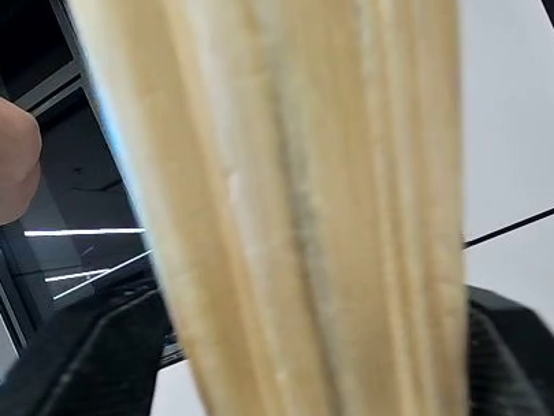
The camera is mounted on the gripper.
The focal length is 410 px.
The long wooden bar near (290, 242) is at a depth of 6.0 centimetres.
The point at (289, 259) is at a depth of 6.0 centimetres.
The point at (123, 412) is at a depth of 7.2 centimetres.
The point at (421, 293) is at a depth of 6.0 centimetres.
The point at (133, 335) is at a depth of 7.8 centimetres.
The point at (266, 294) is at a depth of 6.2 centimetres.
